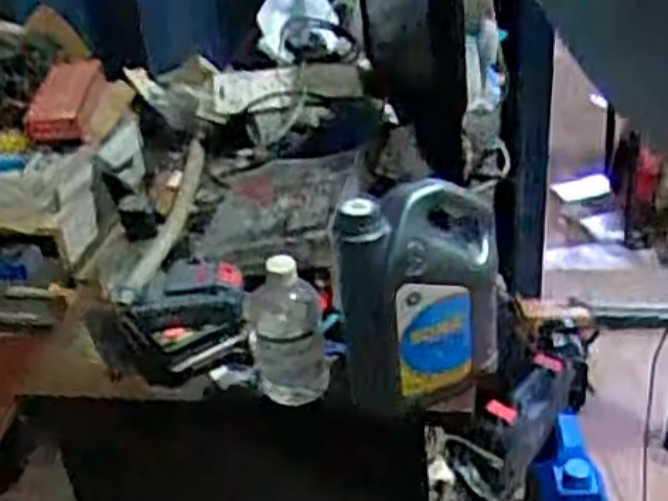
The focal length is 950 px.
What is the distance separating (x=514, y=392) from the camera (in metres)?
1.414

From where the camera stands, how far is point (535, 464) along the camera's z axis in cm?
145.4

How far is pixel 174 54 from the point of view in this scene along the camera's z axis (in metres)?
1.092

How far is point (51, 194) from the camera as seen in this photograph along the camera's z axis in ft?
4.270

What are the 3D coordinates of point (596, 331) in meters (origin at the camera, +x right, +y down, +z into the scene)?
(0.420, 0.130, 1.507)

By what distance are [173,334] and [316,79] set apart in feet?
1.035

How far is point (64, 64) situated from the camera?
1.139 meters

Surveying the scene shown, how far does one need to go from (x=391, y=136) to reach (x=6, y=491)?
89.0 centimetres

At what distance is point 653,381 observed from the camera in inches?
57.16

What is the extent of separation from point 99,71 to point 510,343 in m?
0.714

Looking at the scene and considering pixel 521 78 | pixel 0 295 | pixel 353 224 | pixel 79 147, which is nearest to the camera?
pixel 353 224

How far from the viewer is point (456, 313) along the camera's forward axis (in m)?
0.869

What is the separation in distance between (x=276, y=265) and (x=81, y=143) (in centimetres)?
49.3

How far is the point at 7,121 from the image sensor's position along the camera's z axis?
3.975 ft

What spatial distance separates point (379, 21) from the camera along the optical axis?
3.193ft

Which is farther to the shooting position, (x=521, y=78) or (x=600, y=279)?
(x=600, y=279)

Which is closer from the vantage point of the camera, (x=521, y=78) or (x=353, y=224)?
(x=353, y=224)

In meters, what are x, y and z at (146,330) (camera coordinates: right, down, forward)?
(-0.191, 0.081, 0.962)

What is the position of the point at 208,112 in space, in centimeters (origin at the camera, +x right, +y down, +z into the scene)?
(-14.7, -16.2, 110.8)

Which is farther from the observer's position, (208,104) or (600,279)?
(600,279)

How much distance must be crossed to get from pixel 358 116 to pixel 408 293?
292 millimetres

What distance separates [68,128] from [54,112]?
28 mm

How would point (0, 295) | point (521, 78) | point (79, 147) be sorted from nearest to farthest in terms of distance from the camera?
point (521, 78), point (79, 147), point (0, 295)
